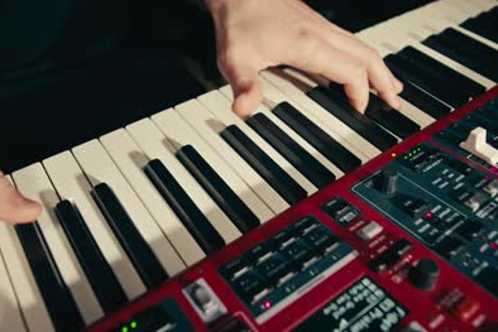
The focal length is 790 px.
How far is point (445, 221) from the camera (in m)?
0.587
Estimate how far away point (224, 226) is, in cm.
61.4
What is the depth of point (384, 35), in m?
0.838
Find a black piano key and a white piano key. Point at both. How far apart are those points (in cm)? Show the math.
Black piano key: at (91, 258), depth ≈ 58.6 cm
White piano key: at (58, 239), depth ≈ 60.4 cm
Offset across the image ≈ 3.1 cm
Depth offset = 60.4 - 58.6 = 1.8 cm
Straight-line distance = √(offset across the image² + depth offset²) = √(3.1² + 1.8²) = 3.6 cm
